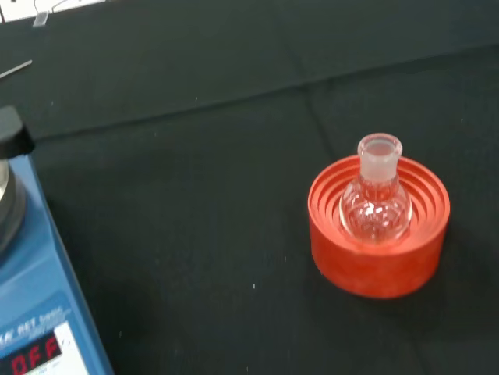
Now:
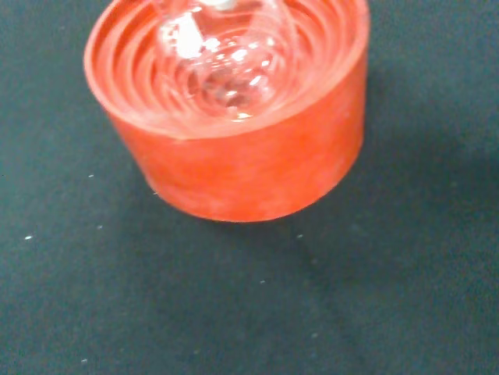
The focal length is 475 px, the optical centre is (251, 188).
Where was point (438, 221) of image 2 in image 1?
[476, 314]
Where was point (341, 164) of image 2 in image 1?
[427, 275]
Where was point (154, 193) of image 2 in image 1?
[321, 273]
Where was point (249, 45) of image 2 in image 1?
[388, 211]
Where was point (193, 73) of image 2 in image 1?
[359, 217]
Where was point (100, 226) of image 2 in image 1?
[292, 286]
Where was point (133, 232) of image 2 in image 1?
[310, 292]
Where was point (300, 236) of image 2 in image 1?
[401, 310]
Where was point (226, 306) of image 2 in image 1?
[361, 338]
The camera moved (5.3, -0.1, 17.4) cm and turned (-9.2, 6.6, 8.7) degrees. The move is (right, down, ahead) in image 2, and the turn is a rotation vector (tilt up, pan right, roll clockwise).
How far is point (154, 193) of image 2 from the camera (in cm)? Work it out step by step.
In image 1: (321, 273)
Lens distortion: small
Without the rotation = (321, 273) rotated by (9.2, -6.6, -8.7) degrees = (271, 188)
Disparity in x = 271 - 154 = 117 px
Pixels from centre = 271 - 251 = 20 px
Depth = (focal length * move right - pixels from centre * move ahead) / disparity = (475 * 5.3 - 20 * 17.4) / 117 = (2517.5 - 348) / 117 = 2169.5 / 117 = 18.5 cm
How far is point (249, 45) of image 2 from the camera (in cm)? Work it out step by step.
In image 1: (388, 211)
Lens distortion: small
Without the rotation = (388, 211) rotated by (9.2, -6.6, -8.7) degrees = (327, 118)
Disparity in x = 327 - 249 = 78 px
Pixels from centre = 327 - 251 = 76 px
Depth = (focal length * move right - pixels from centre * move ahead) / disparity = (475 * 5.3 - 76 * 17.4) / 78 = (2517.5 - 1322.4) / 78 = 1195.1 / 78 = 15.3 cm
